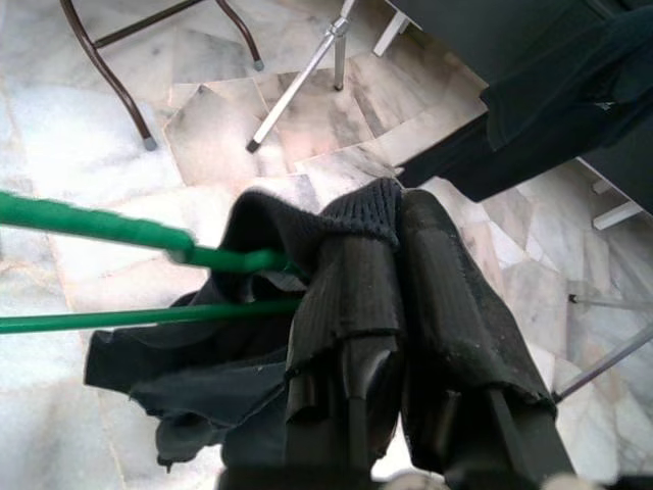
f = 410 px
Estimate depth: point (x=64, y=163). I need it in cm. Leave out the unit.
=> 82.0
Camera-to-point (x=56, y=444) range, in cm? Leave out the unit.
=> 64.9
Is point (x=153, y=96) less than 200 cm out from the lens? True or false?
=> true
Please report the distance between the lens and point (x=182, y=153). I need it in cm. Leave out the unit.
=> 93.7
